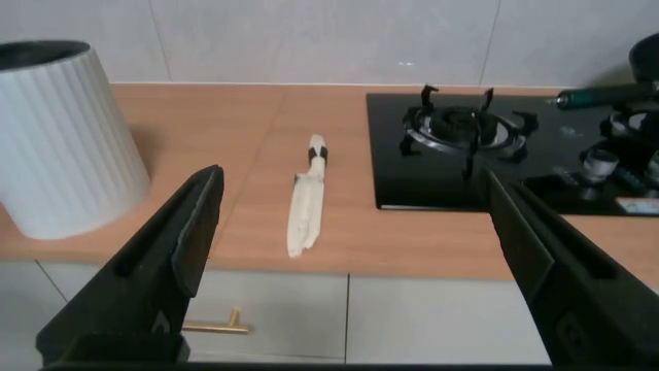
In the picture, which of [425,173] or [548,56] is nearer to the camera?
[425,173]

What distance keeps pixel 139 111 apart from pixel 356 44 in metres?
0.530

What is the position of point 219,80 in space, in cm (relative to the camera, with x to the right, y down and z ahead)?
(-29.4, -28.0, 91.3)

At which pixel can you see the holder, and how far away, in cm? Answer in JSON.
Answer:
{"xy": [62, 134], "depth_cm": 36.1}

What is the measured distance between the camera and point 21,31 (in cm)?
84.7

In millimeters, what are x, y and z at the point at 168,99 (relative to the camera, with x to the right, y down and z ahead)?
(-350, -185, 735)

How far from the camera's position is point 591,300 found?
0.069m

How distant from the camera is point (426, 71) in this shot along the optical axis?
0.891m

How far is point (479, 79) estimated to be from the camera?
899 mm

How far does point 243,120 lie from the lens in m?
0.649

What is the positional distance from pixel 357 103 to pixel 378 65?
229 millimetres

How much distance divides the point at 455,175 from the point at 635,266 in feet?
0.746

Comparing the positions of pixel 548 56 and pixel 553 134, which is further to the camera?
pixel 548 56

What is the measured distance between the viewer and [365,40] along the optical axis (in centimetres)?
84.6

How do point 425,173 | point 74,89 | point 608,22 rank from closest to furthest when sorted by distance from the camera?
1. point 74,89
2. point 425,173
3. point 608,22

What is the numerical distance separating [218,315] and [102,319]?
19.52 inches

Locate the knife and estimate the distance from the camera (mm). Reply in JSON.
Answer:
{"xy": [309, 196], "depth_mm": 436}

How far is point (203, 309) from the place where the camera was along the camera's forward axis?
50.3 centimetres

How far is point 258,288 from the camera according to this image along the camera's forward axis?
1.530 feet
